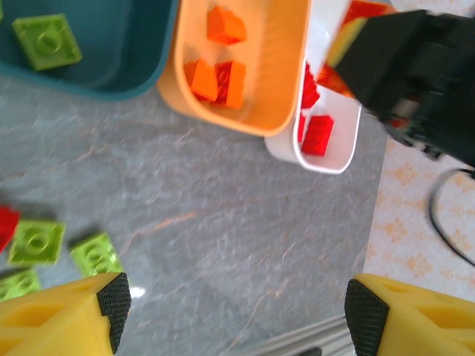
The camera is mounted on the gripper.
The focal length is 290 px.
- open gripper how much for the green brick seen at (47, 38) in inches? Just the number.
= 1.4
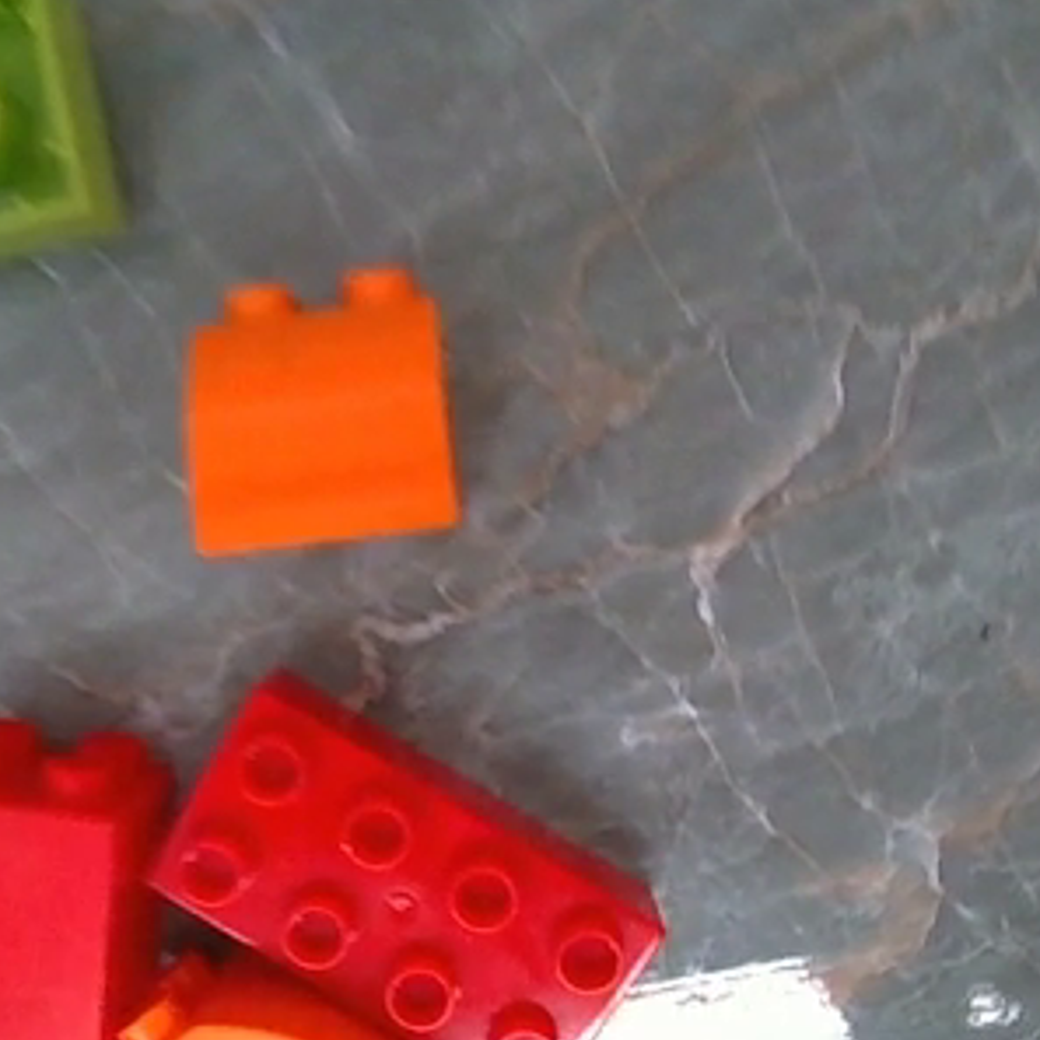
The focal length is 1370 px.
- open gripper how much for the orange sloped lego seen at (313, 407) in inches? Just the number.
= 1.2
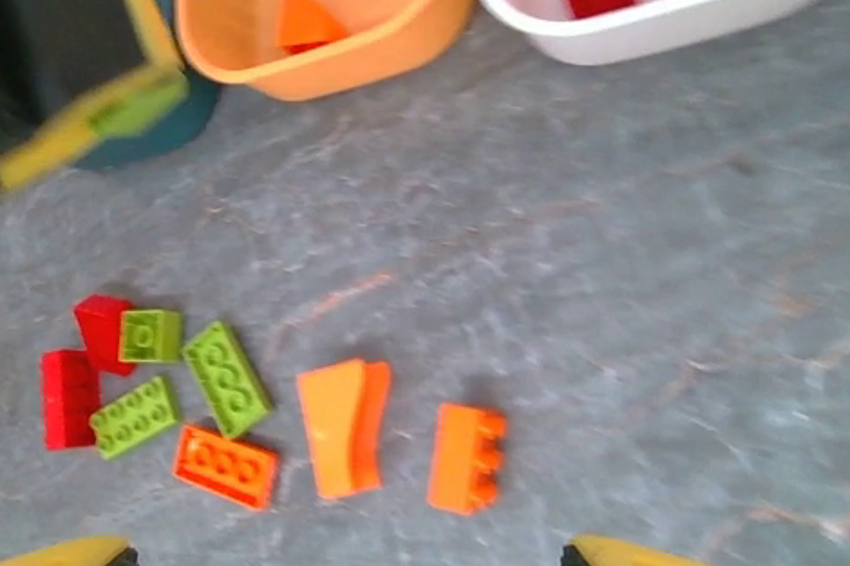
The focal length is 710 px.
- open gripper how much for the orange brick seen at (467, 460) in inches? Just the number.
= 1.2
